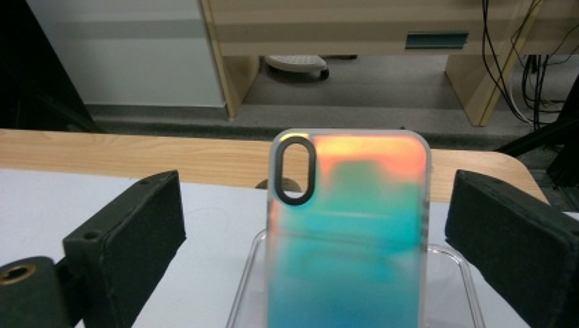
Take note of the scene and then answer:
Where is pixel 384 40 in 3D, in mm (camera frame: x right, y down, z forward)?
(375, -482, 1158)

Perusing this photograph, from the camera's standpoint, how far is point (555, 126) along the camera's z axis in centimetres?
92.2

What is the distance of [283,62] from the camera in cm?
173.8

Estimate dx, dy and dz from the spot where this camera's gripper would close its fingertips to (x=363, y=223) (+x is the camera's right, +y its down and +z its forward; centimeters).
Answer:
(2.5, 2.1, 2.2)

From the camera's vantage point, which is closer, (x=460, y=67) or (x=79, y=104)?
(x=79, y=104)

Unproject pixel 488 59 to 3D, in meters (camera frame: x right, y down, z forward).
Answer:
(0.762, -0.397, 1.123)

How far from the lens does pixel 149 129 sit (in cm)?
149.8

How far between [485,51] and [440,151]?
41.40 inches

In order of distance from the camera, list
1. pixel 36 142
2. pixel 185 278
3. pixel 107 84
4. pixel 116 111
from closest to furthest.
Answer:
pixel 185 278, pixel 36 142, pixel 107 84, pixel 116 111

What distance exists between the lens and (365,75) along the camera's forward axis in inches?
69.58

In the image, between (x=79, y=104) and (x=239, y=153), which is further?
(x=79, y=104)

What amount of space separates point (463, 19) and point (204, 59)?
1041mm

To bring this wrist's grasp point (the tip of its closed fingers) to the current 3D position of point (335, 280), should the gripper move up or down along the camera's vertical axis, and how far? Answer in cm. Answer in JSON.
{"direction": "down", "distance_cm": 4.8}

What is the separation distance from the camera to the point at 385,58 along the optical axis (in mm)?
1925

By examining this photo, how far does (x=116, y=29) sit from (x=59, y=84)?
333 millimetres

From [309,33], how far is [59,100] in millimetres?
1108

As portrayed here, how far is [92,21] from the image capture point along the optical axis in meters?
1.282

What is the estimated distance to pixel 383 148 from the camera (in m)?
0.132

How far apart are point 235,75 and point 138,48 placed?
1.477 feet

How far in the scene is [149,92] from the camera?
1.479m

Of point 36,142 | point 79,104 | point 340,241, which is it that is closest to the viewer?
point 340,241

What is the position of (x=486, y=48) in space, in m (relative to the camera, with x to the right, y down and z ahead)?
(0.736, -0.427, 1.094)

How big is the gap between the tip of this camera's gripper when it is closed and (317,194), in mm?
26

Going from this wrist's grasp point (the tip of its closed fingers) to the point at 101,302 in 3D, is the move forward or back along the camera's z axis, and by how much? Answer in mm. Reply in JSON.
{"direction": "back", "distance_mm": 52}

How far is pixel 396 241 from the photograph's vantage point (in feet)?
0.435

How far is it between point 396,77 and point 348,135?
69.76 inches

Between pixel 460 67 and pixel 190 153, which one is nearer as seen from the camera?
pixel 190 153
